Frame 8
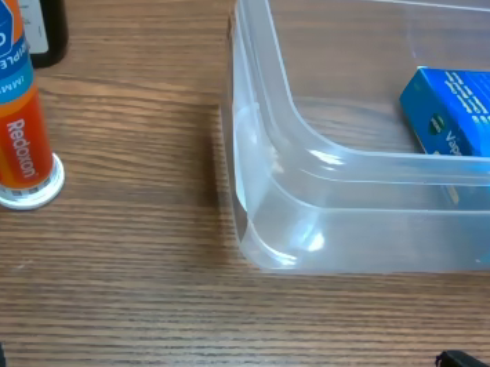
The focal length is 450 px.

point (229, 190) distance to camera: 23 cm
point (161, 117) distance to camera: 25 cm
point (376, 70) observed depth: 31 cm
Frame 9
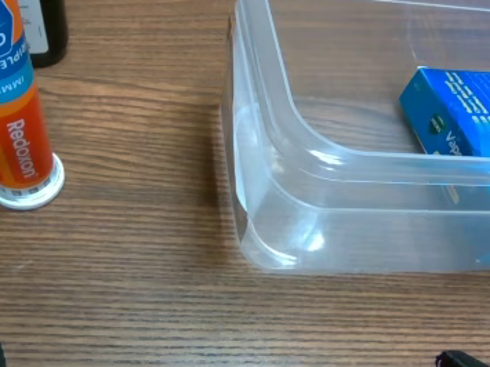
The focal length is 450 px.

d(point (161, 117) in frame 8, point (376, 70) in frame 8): 15 cm
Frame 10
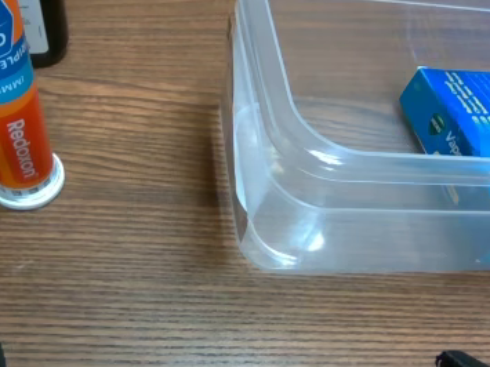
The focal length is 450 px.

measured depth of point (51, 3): 22 cm
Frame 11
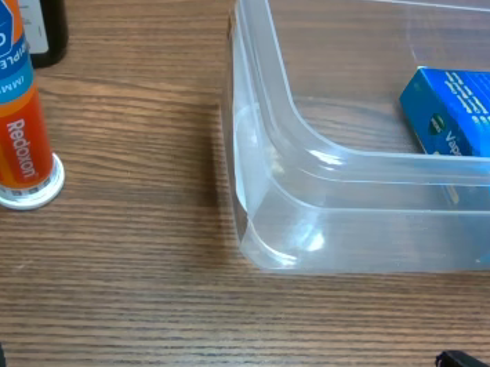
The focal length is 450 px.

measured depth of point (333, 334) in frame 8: 20 cm
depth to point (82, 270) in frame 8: 19 cm
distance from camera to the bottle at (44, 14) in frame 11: 22 cm
